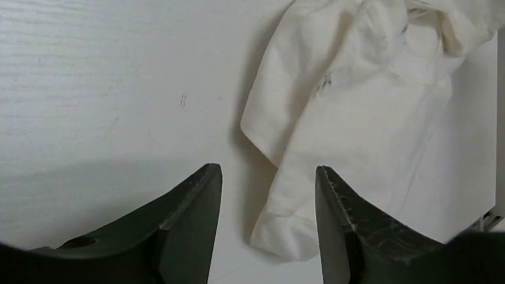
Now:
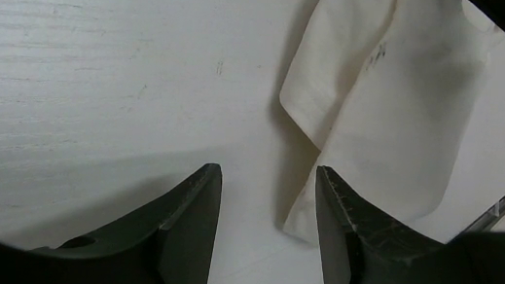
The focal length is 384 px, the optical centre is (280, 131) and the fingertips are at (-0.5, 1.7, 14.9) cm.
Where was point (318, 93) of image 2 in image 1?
[272, 119]
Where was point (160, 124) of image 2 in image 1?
[131, 150]
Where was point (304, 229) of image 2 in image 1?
[268, 240]
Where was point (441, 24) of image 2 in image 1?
[386, 55]
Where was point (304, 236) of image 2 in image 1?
[269, 248]
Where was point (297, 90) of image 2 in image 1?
[254, 117]
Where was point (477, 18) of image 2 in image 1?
[421, 48]
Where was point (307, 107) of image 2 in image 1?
[264, 131]
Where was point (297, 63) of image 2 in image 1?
[253, 94]
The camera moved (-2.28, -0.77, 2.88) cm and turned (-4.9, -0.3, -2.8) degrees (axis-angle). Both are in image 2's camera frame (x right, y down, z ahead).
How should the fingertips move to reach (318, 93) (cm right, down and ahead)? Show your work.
In image 1: (272, 119)
Lens distortion: small
With the camera's turn undone = (272, 119) rotated by (4.9, 0.3, 2.8) degrees = (275, 86)
Shift in x = 275 - 318 = -43 px
Pixels from centre = 275 - 280 = -5 px
Depth = (focal length * move right - pixels from centre * move ahead) / shift = (384 * (-2.28) - (-5) * 2.88) / (-43) = (-875.52 - (-14.4)) / (-43) = -861.12 / (-43) = 20.0 cm
Right of the camera = (x - centre x) * depth / focal length = (318 - 280) * 20.0 / 384 = 2.0 cm
Down from the camera = (y - centre y) * depth / focal length = (93 - 131) * 20.0 / 384 = -2.0 cm
From the fingertips = (right, down, depth) - fingertips = (2.0, -2.0, 20.0) - (-0.5, 1.7, 14.9) = (2.5, -3.7, 5.1) cm
Would the fingertips close on that exact spot? no
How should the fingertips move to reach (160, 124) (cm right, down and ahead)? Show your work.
In image 1: (131, 150)
Lens distortion: small
With the camera's turn undone = (131, 150) rotated by (4.9, 0.3, 2.8) degrees = (133, 110)
Shift in x = 133 - 160 = -27 px
Pixels from centre = 133 - 280 = -147 px
Depth = (focal length * move right - pixels from centre * move ahead) / shift = (384 * (-2.28) - (-147) * 2.88) / (-27) = (-875.52 - (-423.36)) / (-27) = -452.16 / (-27) = 16.7 cm
Right of the camera = (x - centre x) * depth / focal length = (160 - 280) * 16.7 / 384 = -5.2 cm
Down from the camera = (y - centre y) * depth / focal length = (124 - 131) * 16.7 / 384 = -0.3 cm
From the fingertips = (right, down, depth) - fingertips = (-5.2, -0.3, 16.7) - (-0.5, 1.7, 14.9) = (-4.7, -2.0, 1.8) cm
Would the fingertips close on that exact spot? no
